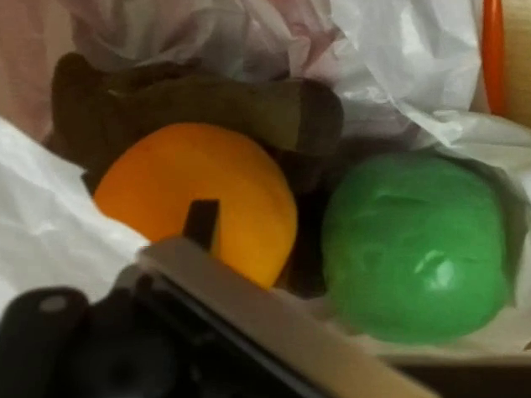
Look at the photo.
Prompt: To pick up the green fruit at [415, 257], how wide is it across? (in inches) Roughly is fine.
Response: 3 inches

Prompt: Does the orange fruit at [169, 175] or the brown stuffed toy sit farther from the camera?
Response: the brown stuffed toy

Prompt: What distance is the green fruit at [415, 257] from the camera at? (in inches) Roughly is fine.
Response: 9 inches

